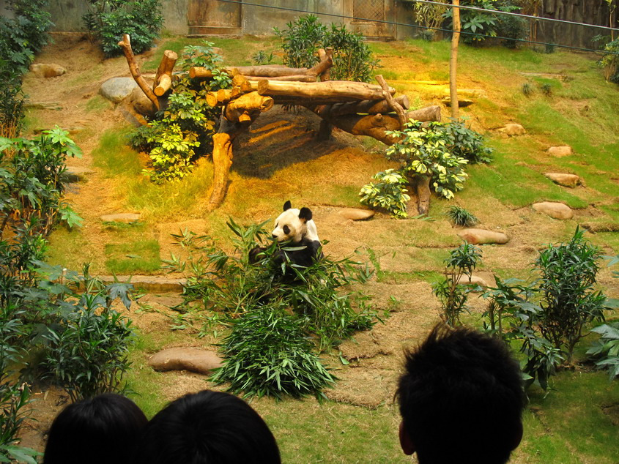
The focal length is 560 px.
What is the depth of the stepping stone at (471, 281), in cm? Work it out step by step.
Opposite edges: (458, 280), (487, 283)
Physical size ≈ 34.5 cm
Size in the image = √((487 - 458)² + (283 - 280)²) = 29 px
Depth = focal length · physical size / size in the image = 560 · 34.5 / 29 = 666.2 cm
